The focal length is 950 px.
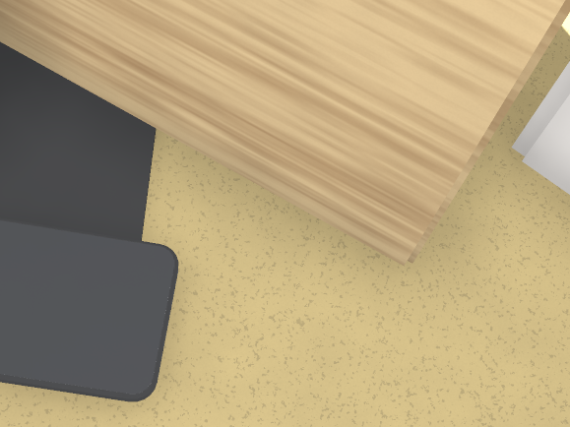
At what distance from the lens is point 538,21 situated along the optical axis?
29.2 cm

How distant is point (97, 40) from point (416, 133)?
163mm

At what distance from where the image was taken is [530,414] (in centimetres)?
44.6

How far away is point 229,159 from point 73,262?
0.300 feet

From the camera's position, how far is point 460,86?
1.101ft

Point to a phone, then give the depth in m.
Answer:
(6, 299), 0.429 m

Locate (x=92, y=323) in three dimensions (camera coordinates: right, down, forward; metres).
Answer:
(-0.087, 0.049, 0.429)

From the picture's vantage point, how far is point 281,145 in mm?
433

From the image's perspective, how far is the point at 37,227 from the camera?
44.5 centimetres

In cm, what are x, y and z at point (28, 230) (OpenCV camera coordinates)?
(-12.0, 0.8, 44.4)

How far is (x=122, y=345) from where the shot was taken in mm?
426

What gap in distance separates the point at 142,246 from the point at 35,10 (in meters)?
0.122

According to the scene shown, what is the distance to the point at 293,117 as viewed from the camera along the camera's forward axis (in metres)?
0.409

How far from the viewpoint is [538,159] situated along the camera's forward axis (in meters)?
0.495
